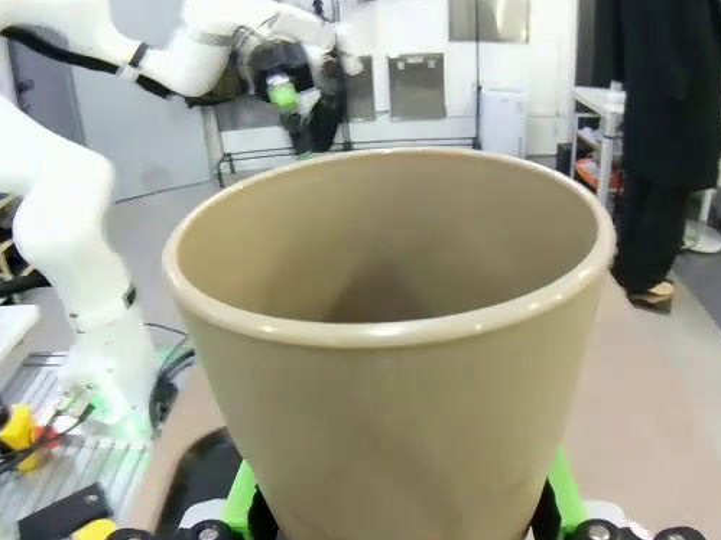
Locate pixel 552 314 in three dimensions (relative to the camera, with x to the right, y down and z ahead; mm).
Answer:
(25, 6, 65)

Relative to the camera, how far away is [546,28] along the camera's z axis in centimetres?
353.7

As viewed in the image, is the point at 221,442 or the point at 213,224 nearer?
the point at 213,224

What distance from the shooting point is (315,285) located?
0.127 m

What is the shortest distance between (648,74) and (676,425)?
1722 mm

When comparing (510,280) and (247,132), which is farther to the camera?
(247,132)

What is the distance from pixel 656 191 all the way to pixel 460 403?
225.6cm

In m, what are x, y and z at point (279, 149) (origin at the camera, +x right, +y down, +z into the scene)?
(-0.655, -0.974, 4.120)

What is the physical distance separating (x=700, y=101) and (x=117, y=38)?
187.8 centimetres

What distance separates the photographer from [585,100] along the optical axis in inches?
114.51

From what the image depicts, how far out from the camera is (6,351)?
0.879 metres

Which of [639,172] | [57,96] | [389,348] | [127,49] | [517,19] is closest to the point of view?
[389,348]

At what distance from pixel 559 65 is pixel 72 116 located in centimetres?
395.4

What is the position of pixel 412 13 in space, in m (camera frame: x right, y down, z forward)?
(0.354, -1.900, 3.542)

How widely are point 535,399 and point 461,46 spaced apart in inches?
158.68

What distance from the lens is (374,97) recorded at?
3.868m

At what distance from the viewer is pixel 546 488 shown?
11.1 cm

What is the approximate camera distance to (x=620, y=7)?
181.8 centimetres

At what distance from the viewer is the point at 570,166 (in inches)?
125.49

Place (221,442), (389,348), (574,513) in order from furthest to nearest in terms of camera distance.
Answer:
(221,442) → (574,513) → (389,348)

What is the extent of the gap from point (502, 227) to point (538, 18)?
4107 mm

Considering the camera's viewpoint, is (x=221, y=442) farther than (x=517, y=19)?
No

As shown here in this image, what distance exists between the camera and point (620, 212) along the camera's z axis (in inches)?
86.47
